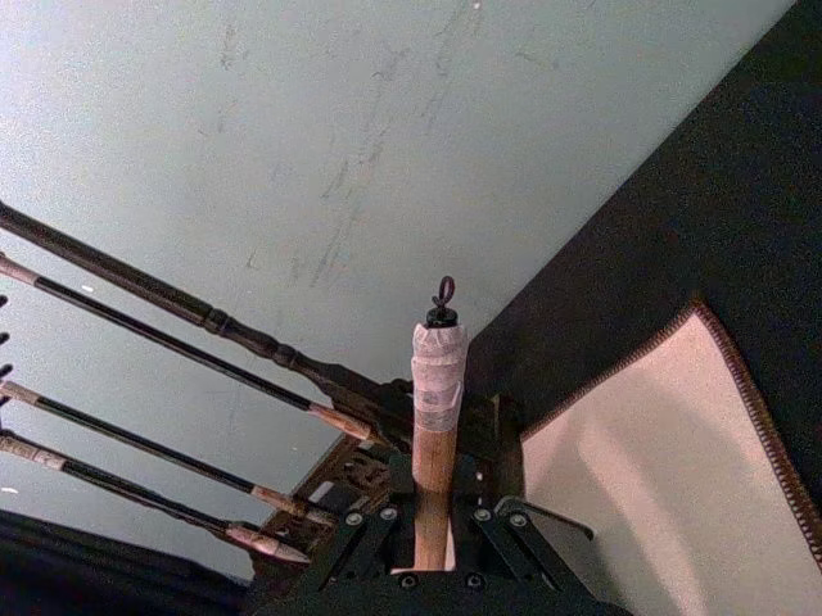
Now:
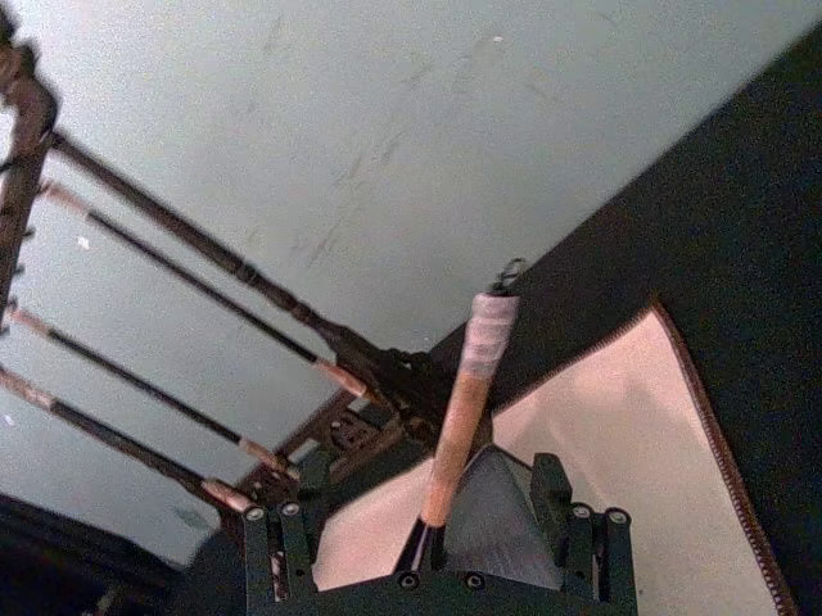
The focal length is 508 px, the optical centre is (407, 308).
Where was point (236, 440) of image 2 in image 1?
[248, 490]
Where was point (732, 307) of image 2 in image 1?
[801, 304]
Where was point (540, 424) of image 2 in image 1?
[574, 452]
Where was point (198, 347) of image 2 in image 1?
[219, 377]
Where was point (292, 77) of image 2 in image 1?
[257, 87]
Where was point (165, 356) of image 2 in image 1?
[189, 388]
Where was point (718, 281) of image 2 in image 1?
[778, 269]
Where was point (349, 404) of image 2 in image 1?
[359, 445]
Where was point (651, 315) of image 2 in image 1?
[695, 318]
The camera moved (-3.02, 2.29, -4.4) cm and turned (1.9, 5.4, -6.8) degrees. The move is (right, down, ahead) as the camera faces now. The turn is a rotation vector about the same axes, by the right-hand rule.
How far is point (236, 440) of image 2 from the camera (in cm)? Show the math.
Same point in image 1: (248, 490)
Lens distortion: small
Corrected for the turn = (248, 490) rotated by (-1.9, -5.4, 6.8) degrees = (169, 492)
Shift in x = 169 - 236 = -67 px
Pixels from centre = 169 - 407 = -238 px
Depth = (focal length × move right - pixels from centre × move ahead) / shift = (508 × (-3.02) - (-238) × (-4.4)) / (-67) = (-1534.16 - 1047.2) / (-67) = -2581.36 / (-67) = 38.5 cm
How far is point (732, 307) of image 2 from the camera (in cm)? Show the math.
Same point in image 1: (801, 304)
Lens distortion: small
Corrected for the turn = (801, 304) rotated by (-1.9, -5.4, 6.8) degrees = (727, 362)
Shift in y = 362 - 307 = 55 px
Pixels from centre = 362 - 308 = 54 px
Depth = (focal length × move down - pixels from centre × move ahead) / shift = (508 × 2.29 - 54 × (-4.4)) / 55 = (1163.32 - (-237.6)) / 55 = 1400.92 / 55 = 25.5 cm
